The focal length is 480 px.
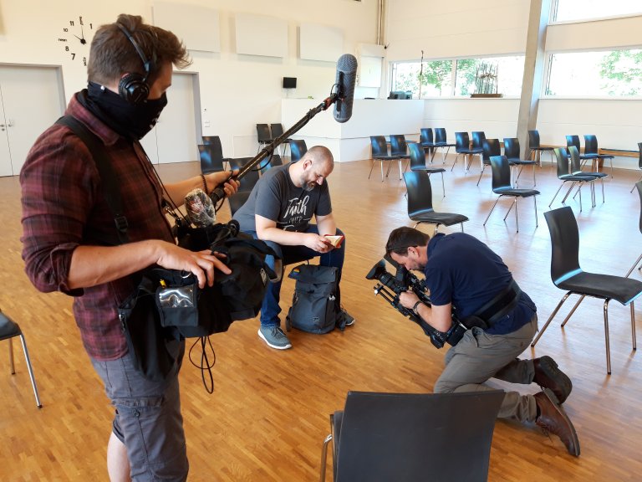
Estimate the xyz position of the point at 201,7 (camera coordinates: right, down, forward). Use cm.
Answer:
(-276, -541, 1119)

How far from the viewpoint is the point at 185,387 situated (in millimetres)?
2670

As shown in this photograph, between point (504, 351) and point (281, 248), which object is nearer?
point (504, 351)

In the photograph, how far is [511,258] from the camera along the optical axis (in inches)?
189

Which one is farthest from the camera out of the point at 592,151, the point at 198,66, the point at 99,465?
the point at 198,66

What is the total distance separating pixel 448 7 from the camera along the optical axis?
13398 millimetres

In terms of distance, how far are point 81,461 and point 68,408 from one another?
448 mm

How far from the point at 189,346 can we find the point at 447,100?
41.0ft

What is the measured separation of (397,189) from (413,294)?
6115 mm

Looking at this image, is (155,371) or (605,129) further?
(605,129)

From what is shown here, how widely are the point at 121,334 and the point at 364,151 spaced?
1181cm

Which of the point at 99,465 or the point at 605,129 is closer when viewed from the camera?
the point at 99,465

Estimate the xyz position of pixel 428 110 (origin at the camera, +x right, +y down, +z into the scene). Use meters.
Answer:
(3.19, -3.89, 14.35)

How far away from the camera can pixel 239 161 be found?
5.41m

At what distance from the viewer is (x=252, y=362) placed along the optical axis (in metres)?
2.93

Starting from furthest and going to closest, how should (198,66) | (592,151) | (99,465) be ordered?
(198,66), (592,151), (99,465)

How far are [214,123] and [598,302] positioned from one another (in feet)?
33.4

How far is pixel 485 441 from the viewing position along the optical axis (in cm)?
128

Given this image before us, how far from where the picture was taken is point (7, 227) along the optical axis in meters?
5.87

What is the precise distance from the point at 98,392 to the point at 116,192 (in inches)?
73.3

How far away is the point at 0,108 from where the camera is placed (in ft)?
30.6

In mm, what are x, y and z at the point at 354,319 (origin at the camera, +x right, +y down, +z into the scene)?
(237, 560, 3459)

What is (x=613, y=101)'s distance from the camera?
10969 millimetres
